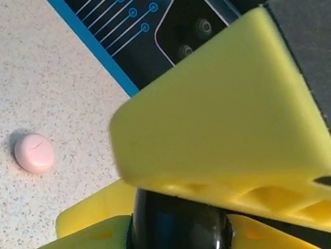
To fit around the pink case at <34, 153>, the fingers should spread 4.8 centimetres.
